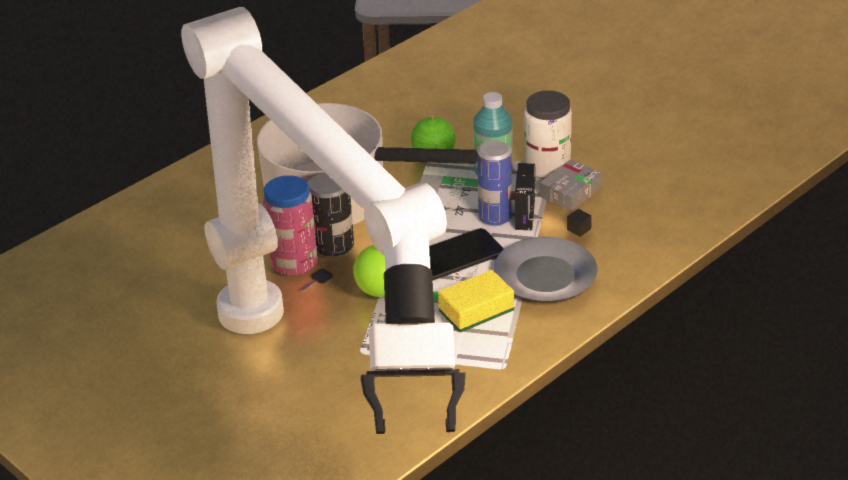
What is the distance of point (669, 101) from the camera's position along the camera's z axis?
9.182 ft

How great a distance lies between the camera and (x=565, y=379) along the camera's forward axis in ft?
10.611

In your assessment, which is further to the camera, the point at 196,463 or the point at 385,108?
the point at 385,108

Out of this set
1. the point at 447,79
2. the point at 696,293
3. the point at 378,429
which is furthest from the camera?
the point at 696,293

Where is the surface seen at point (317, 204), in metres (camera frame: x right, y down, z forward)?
(-0.162, -0.054, 2.414)

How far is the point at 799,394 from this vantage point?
3.175m

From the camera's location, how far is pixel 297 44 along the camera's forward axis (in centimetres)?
434.3

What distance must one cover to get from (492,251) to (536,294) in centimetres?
12.7

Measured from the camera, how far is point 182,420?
219.6 cm

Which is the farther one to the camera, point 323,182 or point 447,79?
point 447,79

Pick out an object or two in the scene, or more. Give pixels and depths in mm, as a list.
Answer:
- box [570, 185]: 2556 mm
- can [494, 183]: 2469 mm

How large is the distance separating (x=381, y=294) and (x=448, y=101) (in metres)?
0.572

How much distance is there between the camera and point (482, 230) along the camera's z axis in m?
2.503

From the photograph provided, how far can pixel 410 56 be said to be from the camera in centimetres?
295.2

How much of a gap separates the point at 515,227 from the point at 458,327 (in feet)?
0.855

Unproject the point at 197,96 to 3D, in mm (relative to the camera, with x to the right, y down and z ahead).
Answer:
(-591, -374, 4148)

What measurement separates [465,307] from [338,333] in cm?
19.1

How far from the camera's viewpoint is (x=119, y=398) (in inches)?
88.03
